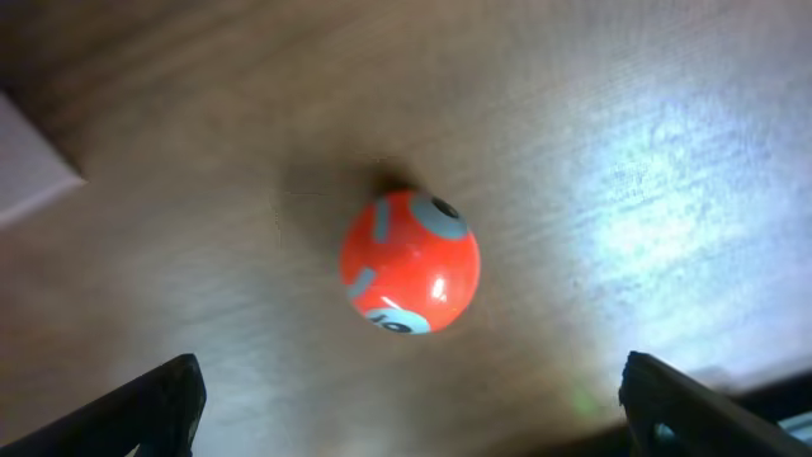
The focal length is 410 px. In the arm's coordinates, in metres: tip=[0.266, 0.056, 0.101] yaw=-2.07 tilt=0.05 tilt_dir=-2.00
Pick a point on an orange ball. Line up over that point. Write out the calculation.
Orange ball: at (410, 253)
Where the gripper would land: (394, 257)
Error right in the image ≈ 0.005 m
Error up in the image ≈ 0.001 m
Image right, in the arm's axes = (cos(yaw), sin(yaw)) = (cos(-2.07), sin(-2.07)) = (-0.479, -0.878)
Image up, in the arm's axes = (-sin(yaw), cos(yaw)) = (0.878, -0.479)
Move = error right * image right + error up * image up = 0.005 * (-0.479, -0.878) + 0.001 * (0.878, -0.479) = (-0.002, -0.005) m
Goal = tip + move = (0.266, 0.056) + (-0.002, -0.005) = (0.264, 0.051) m
Length of the move = sqrt((-0.002)^2 + (-0.005)^2) = 0.005 m
Lined up before the move (within 0.02 m)? 0.005 < 0.02, so yes
